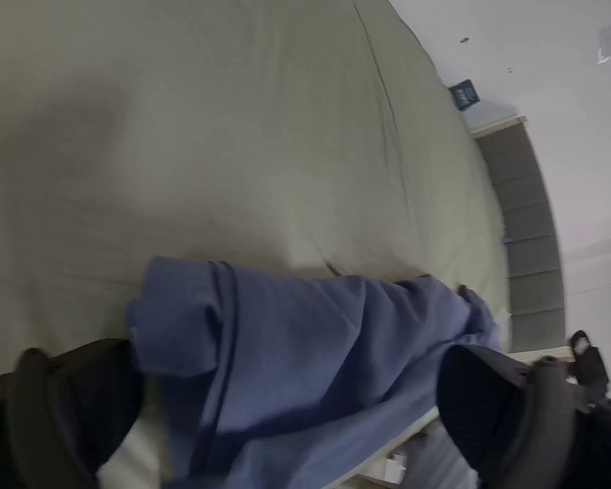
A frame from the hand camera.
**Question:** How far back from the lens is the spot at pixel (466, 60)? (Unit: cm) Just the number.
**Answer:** 92.2

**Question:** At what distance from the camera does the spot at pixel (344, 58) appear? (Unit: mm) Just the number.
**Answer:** 273

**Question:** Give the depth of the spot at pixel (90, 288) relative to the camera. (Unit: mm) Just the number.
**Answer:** 86

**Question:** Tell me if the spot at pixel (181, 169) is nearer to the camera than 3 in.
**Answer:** no

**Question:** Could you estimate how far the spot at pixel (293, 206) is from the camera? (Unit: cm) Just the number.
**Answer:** 17.5

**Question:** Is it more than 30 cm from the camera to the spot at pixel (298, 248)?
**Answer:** no

